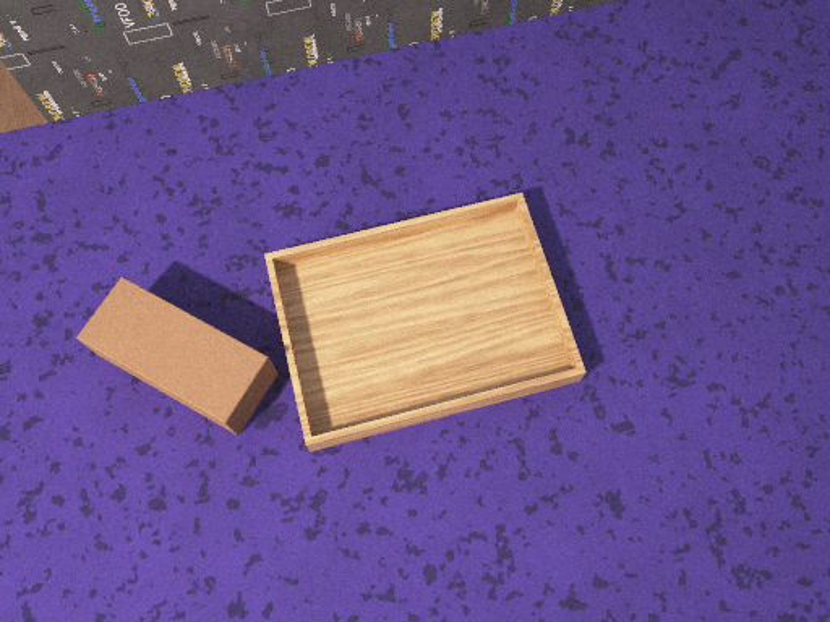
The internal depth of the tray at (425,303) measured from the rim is 19 millimetres.
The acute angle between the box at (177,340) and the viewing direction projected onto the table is 60°.
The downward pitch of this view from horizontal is 69°.
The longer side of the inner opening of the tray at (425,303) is 205 millimetres.
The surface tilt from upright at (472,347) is 90°.
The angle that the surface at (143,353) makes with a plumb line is 90°.
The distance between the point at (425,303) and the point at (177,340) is 193 millimetres.
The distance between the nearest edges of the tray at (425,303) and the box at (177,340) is 11 millimetres.
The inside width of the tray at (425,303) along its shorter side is 148 millimetres.
